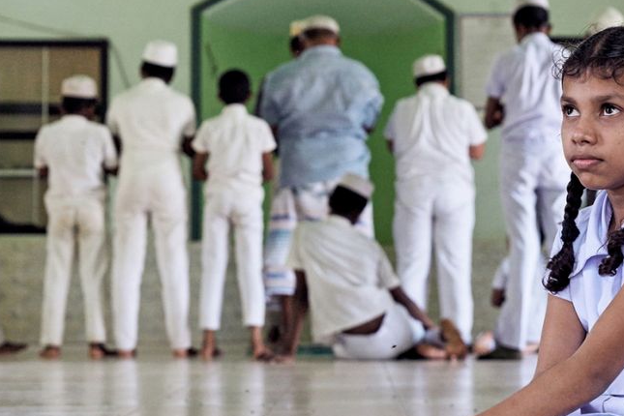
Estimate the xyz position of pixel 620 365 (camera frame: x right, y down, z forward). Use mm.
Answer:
(441, 226, 2290)

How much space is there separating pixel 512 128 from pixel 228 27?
5.58 m

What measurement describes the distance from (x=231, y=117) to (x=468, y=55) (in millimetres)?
4082

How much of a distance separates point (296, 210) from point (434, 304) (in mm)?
2107

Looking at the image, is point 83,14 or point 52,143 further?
point 83,14

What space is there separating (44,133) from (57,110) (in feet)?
11.1

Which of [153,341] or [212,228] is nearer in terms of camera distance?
[212,228]

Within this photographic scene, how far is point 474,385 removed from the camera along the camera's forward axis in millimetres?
5788

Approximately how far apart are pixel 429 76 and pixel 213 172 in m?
1.27

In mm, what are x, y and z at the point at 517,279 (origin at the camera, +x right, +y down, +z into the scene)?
(980, 341, 7678)

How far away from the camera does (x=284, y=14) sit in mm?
13076

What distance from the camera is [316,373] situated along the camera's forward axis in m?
6.70

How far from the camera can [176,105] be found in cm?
890

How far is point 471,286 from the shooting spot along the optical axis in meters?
10.4

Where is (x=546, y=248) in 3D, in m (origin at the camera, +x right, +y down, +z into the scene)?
(1.13, 0.19, 7.72)

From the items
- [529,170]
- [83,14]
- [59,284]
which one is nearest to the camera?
[529,170]

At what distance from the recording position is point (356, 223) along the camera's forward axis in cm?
825

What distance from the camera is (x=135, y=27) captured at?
12422 mm

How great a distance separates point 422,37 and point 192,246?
3.01 meters

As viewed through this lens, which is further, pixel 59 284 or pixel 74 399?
pixel 59 284

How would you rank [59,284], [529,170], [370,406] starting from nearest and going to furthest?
[370,406], [529,170], [59,284]

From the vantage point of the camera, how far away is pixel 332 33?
8.63 m

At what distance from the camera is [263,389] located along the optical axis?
18.9ft
